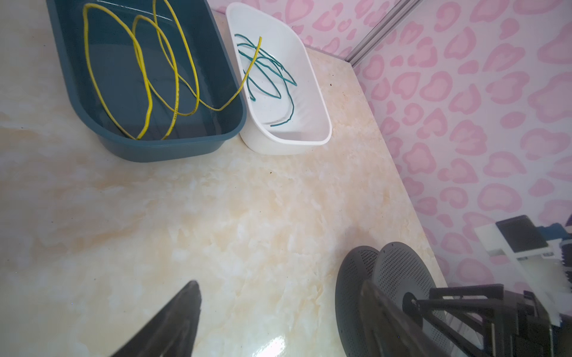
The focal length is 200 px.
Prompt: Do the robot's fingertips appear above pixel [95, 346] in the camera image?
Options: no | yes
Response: yes

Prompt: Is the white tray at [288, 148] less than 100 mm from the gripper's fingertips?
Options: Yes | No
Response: No

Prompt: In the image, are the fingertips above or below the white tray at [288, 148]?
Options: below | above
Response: below

